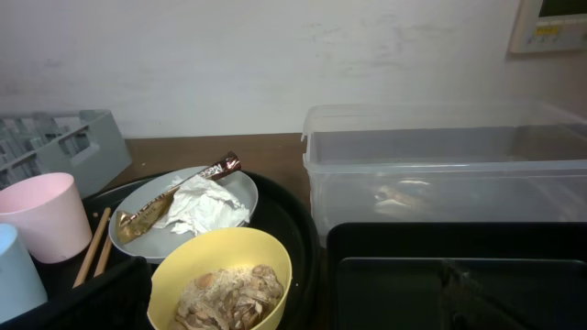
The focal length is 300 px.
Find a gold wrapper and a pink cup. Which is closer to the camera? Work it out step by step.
Gold wrapper: at (135, 224), depth ≈ 35.7 cm
Pink cup: at (41, 207), depth ≈ 29.8 cm
Compare the depths: 29.8 < 35.7
Closer to the camera: pink cup
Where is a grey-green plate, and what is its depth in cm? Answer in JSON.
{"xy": [156, 244], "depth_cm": 35.4}
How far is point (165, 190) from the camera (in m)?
0.44
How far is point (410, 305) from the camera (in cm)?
26.4
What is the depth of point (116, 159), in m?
0.52
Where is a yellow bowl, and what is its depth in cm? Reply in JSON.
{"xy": [229, 247], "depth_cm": 29.5}
